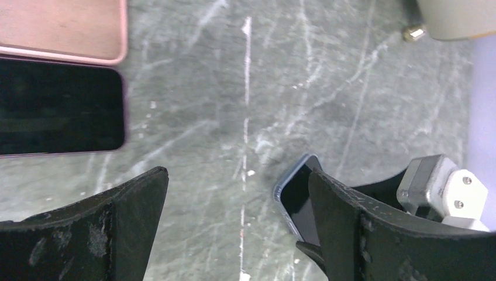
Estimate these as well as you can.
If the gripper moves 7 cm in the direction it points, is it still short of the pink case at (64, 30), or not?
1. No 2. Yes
2.
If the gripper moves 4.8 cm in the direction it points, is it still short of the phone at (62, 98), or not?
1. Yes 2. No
1.
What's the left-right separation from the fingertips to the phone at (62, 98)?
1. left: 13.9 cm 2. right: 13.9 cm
1.
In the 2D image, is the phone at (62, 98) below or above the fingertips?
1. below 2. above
2.
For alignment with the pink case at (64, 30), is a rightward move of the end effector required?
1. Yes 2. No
2.
